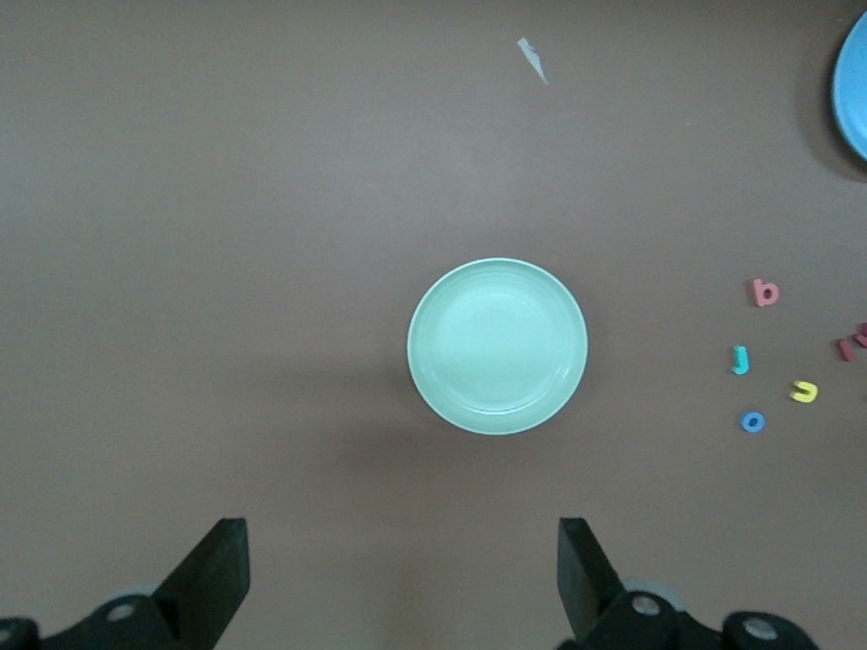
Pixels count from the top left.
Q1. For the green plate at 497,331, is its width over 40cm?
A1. No

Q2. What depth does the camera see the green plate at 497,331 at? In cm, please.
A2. That's 59.5cm.

